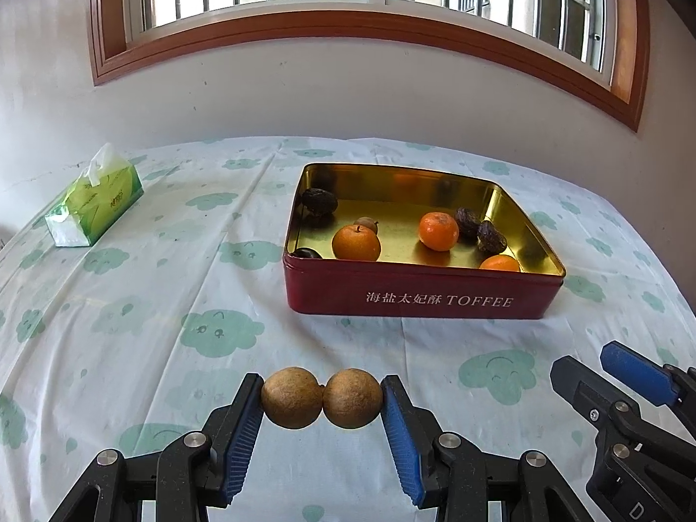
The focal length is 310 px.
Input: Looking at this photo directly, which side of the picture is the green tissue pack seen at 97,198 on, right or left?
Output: Left.
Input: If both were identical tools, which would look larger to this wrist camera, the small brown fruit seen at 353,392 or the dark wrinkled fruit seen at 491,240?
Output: The small brown fruit.
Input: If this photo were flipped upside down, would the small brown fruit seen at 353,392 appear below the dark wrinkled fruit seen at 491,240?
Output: No.
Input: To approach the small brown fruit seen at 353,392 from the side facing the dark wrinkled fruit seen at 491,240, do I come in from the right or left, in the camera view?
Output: Right.
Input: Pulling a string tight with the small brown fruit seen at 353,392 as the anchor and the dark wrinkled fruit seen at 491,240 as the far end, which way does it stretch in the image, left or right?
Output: Right.
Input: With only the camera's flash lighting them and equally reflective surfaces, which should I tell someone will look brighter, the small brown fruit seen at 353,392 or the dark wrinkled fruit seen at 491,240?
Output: The small brown fruit.
